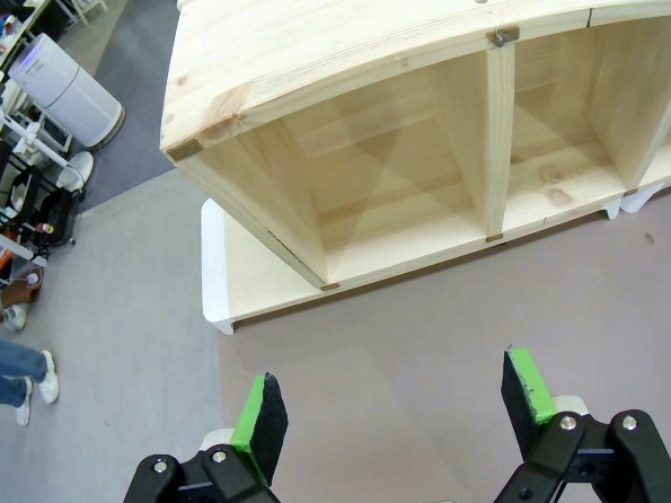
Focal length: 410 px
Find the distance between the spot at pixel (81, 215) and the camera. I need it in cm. 180.4 cm
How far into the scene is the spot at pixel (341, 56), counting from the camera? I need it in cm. 19.2 cm
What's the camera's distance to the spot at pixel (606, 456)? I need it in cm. 7.4 cm
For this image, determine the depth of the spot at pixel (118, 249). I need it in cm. 161.7 cm
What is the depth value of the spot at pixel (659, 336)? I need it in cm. 36.8 cm
